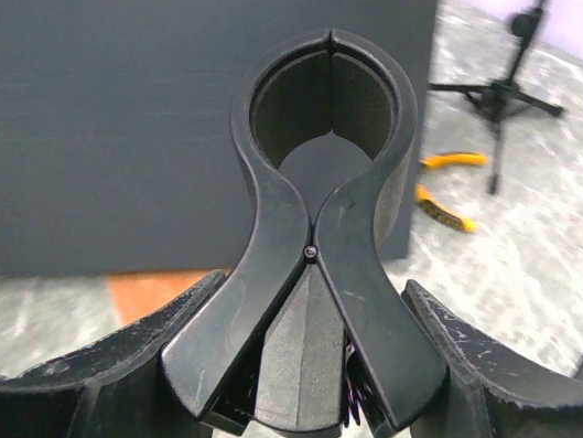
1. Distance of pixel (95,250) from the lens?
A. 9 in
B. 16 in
B
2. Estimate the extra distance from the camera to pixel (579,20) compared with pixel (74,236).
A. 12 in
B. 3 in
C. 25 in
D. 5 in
A
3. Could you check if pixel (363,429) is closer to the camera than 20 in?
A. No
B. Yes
B
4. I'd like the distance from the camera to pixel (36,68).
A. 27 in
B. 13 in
B
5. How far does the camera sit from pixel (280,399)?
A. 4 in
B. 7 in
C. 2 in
A
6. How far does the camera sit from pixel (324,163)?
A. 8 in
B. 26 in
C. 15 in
C
